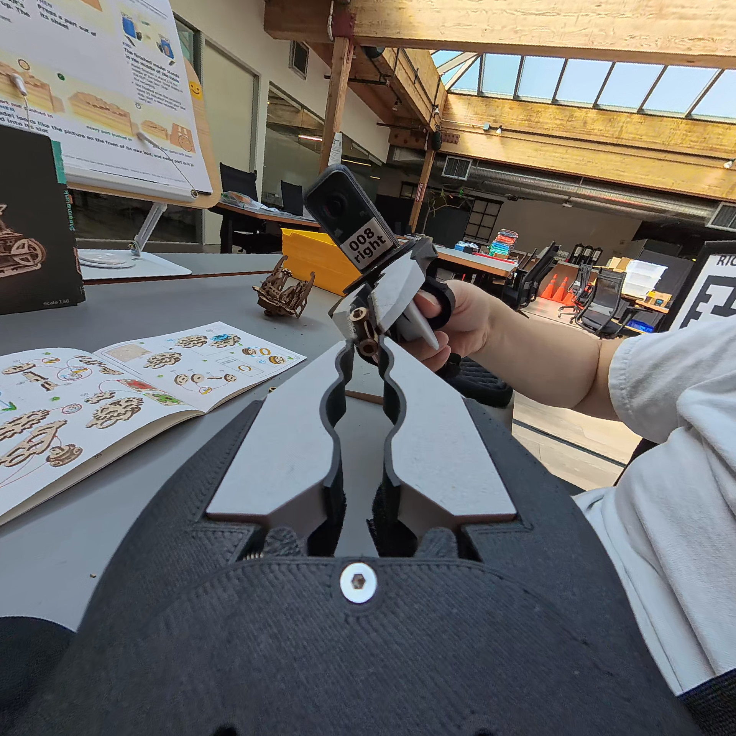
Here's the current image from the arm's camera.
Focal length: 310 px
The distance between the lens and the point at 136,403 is 22.3 cm.
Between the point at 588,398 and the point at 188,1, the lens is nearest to the point at 588,398.
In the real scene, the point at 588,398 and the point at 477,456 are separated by 36.2 cm, point to point.
